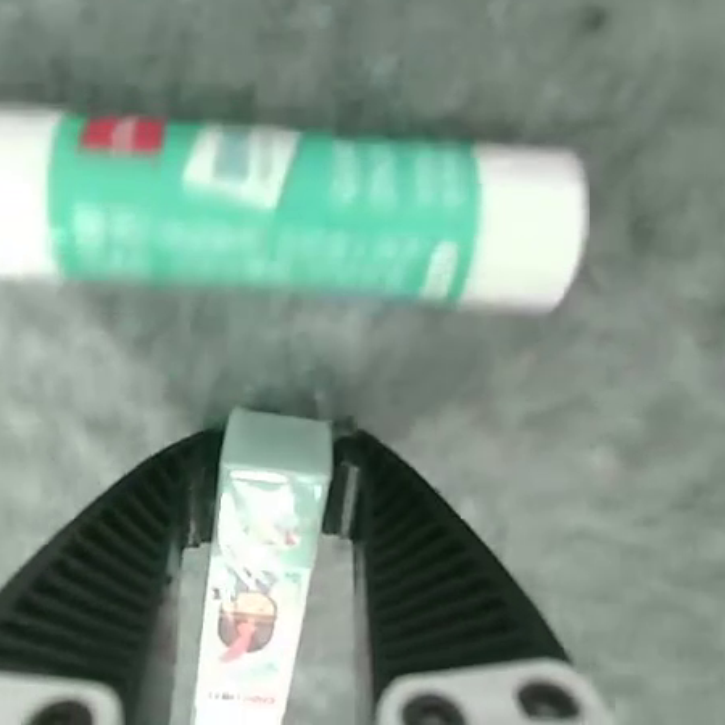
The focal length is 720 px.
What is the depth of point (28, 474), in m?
0.127
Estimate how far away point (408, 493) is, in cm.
11.0
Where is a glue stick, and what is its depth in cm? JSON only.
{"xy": [218, 207], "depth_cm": 8.7}
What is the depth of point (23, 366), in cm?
11.6
